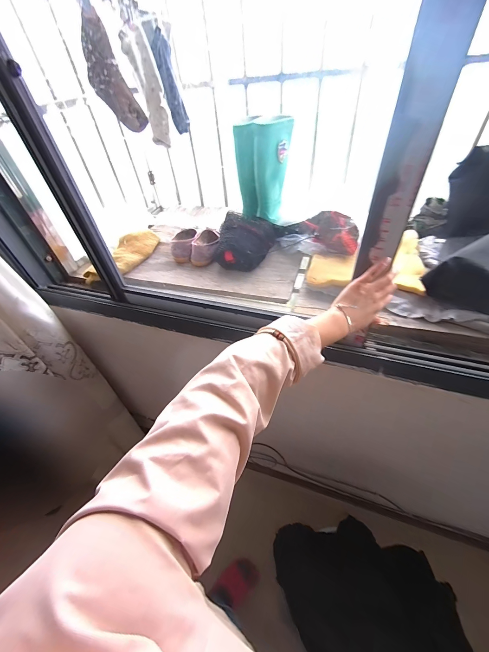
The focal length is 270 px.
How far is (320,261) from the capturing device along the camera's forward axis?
720 mm

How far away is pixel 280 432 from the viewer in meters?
1.183

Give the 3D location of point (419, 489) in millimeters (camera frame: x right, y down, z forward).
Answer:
(759, 708, 1166)

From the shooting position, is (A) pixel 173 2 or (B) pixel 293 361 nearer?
(B) pixel 293 361

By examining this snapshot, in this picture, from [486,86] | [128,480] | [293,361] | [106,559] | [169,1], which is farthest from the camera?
[169,1]

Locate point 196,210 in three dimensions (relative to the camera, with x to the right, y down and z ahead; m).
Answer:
(-0.205, -0.488, 1.139)

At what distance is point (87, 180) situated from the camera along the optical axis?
88.1cm

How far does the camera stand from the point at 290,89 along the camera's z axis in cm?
80.5

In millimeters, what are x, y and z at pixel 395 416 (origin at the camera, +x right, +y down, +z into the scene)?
(704, 419, 1251)

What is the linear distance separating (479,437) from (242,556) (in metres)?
1.067

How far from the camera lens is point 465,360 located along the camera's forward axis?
550 millimetres

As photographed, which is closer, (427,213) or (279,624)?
(427,213)

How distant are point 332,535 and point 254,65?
144.0cm

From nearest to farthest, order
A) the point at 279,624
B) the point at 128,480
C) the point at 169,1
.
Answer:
1. the point at 128,480
2. the point at 169,1
3. the point at 279,624

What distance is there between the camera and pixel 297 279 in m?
0.773

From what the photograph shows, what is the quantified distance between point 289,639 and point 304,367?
1.149 meters

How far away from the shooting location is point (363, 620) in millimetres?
644

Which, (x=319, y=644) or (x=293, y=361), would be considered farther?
(x=319, y=644)

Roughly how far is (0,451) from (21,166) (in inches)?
53.55

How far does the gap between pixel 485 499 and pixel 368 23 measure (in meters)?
1.595

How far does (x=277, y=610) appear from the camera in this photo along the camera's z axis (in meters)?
0.953

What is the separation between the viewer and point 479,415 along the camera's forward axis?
1.092m

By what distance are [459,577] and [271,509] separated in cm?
71.4
